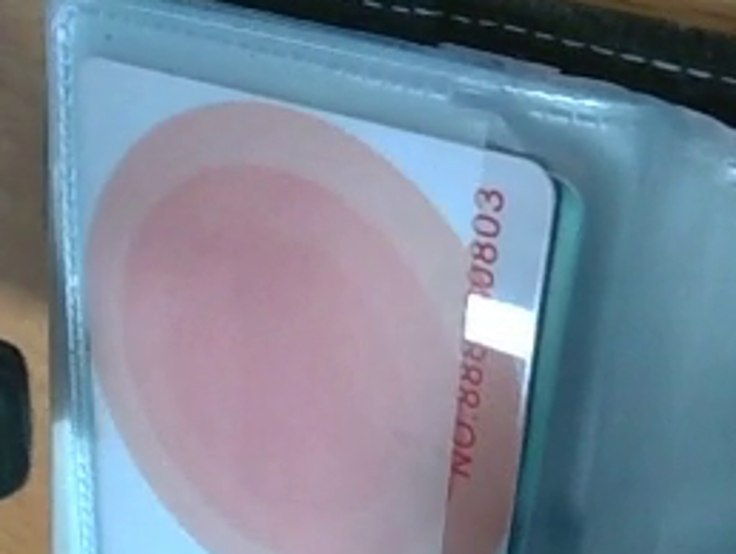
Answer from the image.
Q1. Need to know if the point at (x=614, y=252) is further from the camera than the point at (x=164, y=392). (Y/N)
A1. N

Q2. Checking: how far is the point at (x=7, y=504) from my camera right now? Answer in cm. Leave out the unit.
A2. 18.5

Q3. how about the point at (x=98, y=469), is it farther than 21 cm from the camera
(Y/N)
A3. N

